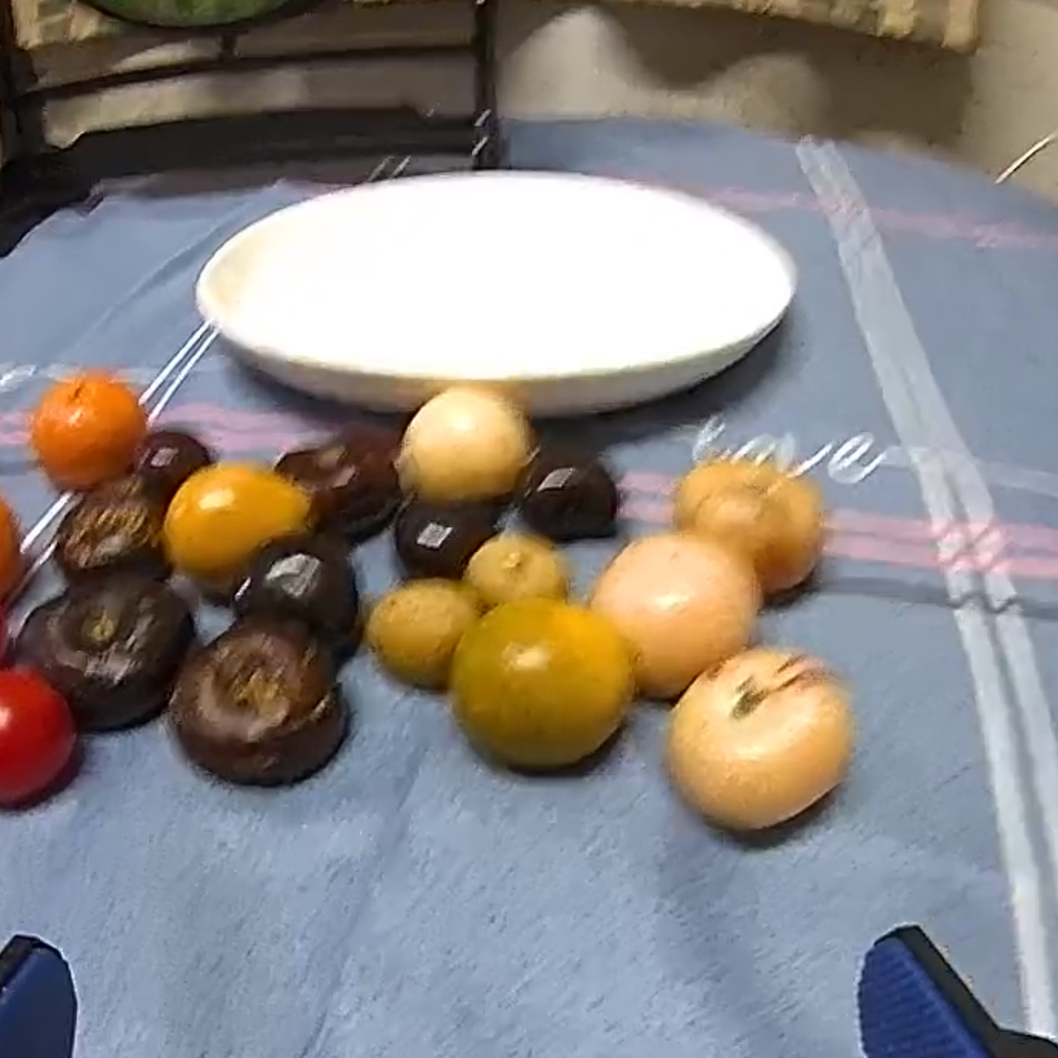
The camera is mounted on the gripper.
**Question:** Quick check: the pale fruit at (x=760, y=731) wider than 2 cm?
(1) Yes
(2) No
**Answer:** 1

